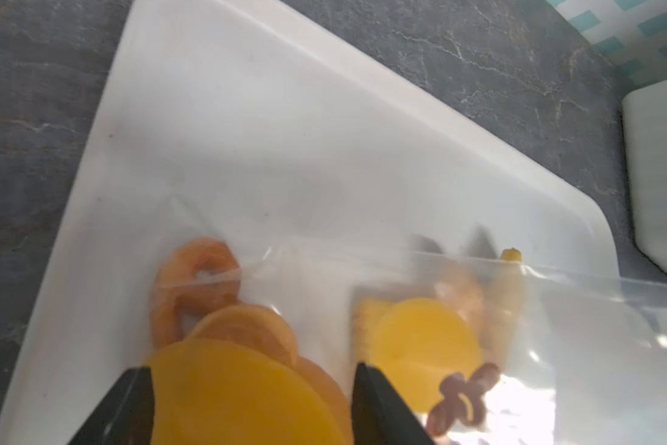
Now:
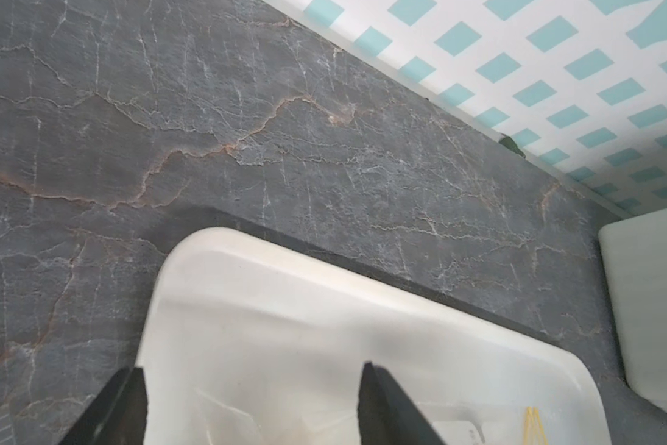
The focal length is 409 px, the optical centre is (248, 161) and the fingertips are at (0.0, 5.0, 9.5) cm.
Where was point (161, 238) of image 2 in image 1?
out of view
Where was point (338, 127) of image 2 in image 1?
out of view
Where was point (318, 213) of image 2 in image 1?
[333, 0]
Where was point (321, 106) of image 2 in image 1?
out of view
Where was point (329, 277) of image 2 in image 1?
[347, 63]
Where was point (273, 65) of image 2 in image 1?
out of view
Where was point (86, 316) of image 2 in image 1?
[41, 35]
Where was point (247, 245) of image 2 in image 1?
out of view
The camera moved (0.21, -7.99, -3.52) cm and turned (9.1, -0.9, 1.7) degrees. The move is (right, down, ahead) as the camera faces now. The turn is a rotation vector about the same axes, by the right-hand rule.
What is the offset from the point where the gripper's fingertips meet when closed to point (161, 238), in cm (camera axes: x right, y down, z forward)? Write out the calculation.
In image 1: out of view, so can't triangulate
Estimated depth: about 21.1 cm
Right of the camera: about -4.5 cm
Down from the camera: about 3.7 cm
From the fingertips = (right, down, depth) - fingertips = (-4.5, 3.7, 21.1) - (0.0, 5.0, 9.5) = (-4.5, -1.3, 11.6) cm
Between the fingers? no
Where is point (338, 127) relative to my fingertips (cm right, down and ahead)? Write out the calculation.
In image 1: out of view, so can't triangulate
Estimated depth: about 31.1 cm
Right of the camera: about 6.8 cm
Down from the camera: about -2.4 cm
From the fingertips = (right, down, depth) - fingertips = (6.8, -2.4, 31.1) - (0.0, 5.0, 9.5) = (6.8, -7.4, 21.6) cm
Between the fingers? no
